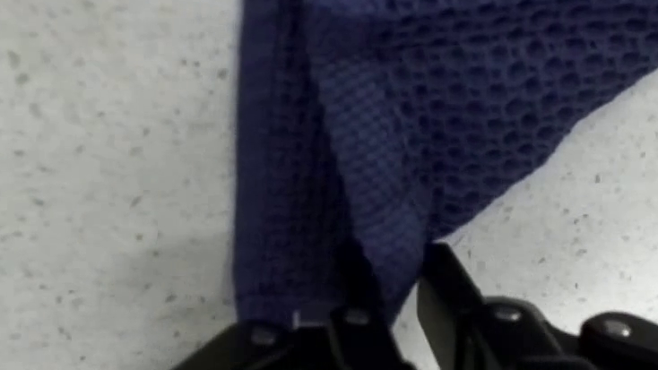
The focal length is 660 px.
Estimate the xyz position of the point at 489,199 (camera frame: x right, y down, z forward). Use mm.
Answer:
(39, 4, 166)

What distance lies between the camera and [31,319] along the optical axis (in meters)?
0.150

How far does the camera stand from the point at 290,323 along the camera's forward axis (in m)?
0.165

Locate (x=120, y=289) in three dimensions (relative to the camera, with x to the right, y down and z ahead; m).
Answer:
(-0.050, 0.025, 0.152)

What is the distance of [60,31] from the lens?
0.116 metres

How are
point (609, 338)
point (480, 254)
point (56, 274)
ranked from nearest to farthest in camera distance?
point (609, 338), point (56, 274), point (480, 254)

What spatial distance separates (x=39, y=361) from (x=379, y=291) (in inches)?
3.43

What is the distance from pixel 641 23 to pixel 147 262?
0.399ft

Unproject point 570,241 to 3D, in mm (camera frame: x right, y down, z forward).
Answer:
(65, 15, 182)

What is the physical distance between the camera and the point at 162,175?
0.451ft

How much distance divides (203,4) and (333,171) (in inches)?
1.92

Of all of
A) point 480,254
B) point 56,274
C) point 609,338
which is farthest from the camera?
point 480,254

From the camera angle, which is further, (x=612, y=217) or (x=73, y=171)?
(x=612, y=217)

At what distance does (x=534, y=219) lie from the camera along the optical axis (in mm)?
176

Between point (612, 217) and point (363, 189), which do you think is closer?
point (363, 189)

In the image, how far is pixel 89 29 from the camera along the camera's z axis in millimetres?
117

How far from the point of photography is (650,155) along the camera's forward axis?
17.3 cm

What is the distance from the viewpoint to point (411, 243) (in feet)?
0.518

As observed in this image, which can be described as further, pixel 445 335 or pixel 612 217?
pixel 612 217

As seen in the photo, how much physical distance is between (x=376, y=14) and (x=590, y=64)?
5.2 cm

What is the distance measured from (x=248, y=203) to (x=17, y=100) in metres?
0.054

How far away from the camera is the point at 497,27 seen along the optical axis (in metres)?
0.146

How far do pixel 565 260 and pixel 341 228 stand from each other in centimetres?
6.9
